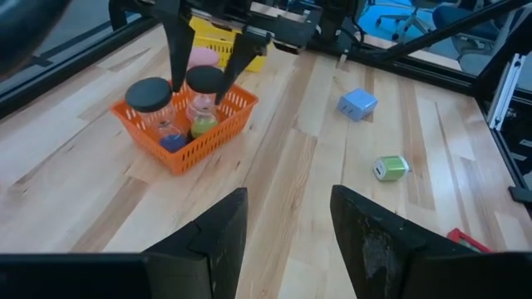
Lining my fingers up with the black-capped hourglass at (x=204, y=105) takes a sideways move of 8.9 centimeters to the left.
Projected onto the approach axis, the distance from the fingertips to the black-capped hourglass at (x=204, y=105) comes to 23.4 centimeters.
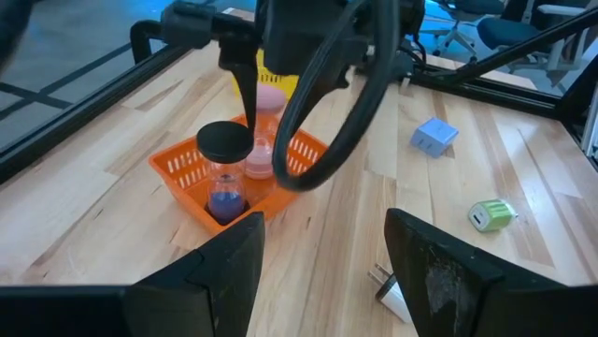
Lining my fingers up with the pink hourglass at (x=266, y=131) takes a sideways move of 4.8 centimeters to the left.
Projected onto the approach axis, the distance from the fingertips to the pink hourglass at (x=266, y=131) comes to 22.7 centimeters.
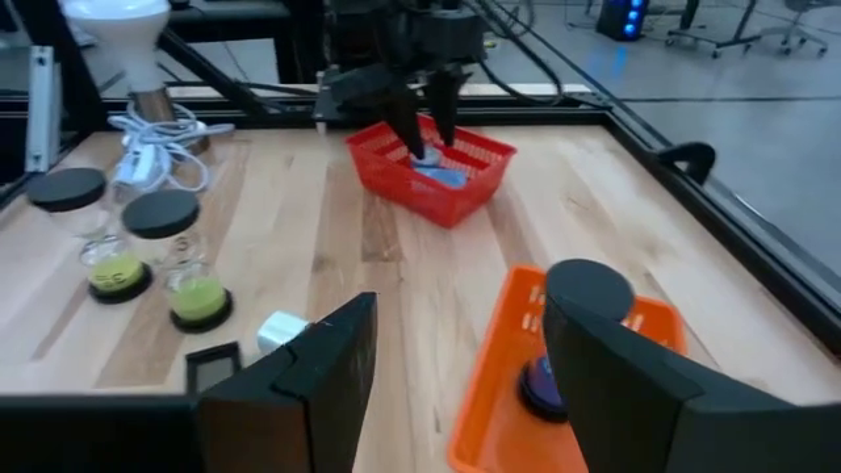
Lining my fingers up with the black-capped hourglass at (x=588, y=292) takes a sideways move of 7.7 centimeters to the right.
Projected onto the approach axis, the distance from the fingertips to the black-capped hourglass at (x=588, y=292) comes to 10.4 centimeters.
